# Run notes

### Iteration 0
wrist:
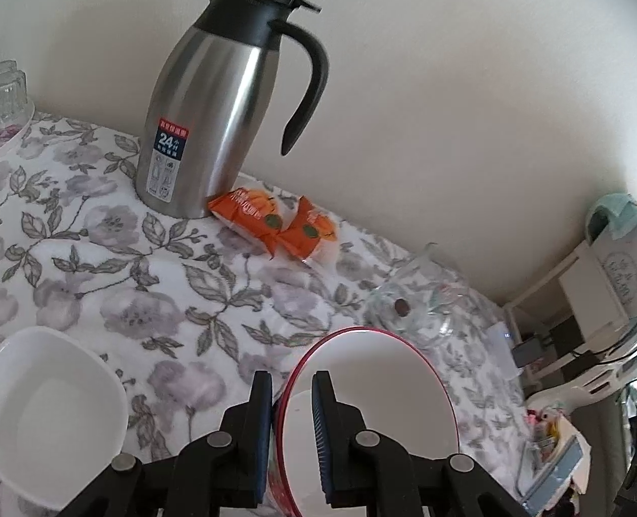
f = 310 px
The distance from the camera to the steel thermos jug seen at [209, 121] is 26.7 cm.

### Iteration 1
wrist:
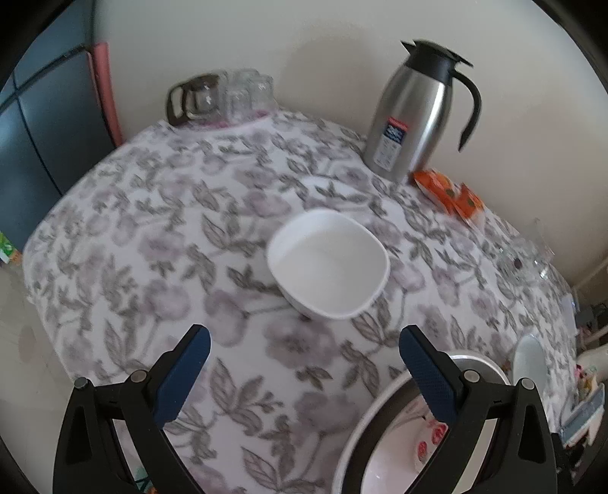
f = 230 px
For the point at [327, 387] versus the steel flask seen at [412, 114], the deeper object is the steel flask seen at [412, 114].

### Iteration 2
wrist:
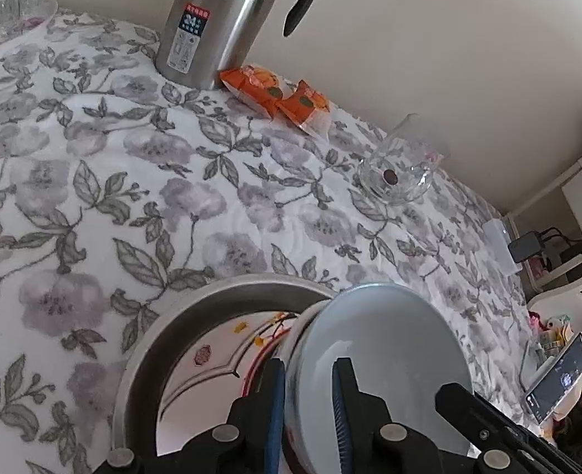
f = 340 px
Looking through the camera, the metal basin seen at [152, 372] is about 17.6 cm away.
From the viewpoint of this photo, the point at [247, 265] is 31.7 cm away.
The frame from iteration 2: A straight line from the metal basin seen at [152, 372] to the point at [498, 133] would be 71.6 cm long.
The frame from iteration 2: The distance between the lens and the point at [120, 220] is 28.1 cm.

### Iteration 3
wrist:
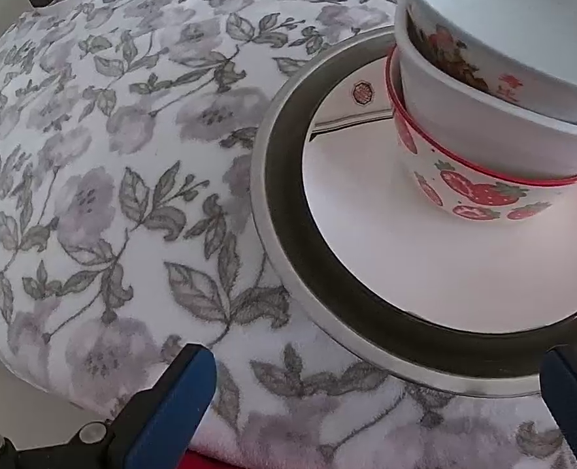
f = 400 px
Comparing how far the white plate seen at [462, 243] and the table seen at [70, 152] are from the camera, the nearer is the white plate.
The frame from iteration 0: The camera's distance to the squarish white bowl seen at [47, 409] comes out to 14.9 cm.
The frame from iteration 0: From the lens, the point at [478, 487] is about 5.3 cm away.
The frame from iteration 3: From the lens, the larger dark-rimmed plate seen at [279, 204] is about 18.4 cm away.
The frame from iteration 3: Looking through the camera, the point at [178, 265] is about 25.0 cm away.
